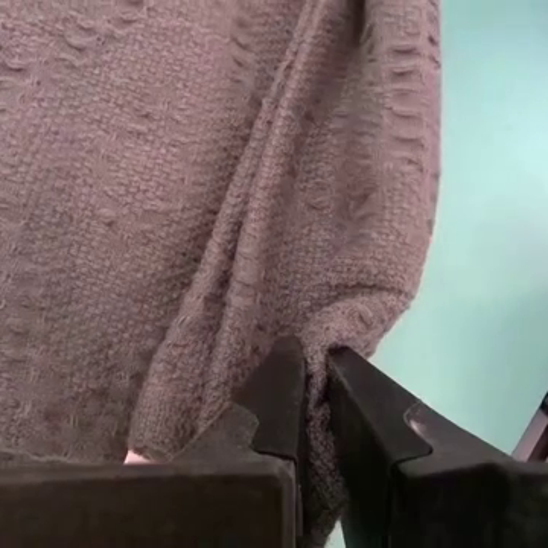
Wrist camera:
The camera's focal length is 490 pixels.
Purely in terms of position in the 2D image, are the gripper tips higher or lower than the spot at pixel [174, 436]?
higher

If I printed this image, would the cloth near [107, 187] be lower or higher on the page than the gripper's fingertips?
higher

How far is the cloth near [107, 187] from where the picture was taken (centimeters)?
about 12.3 centimeters

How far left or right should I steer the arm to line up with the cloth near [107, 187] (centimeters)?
left 5.0 centimeters

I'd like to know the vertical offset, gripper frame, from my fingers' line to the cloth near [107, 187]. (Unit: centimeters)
up 3.5 centimeters

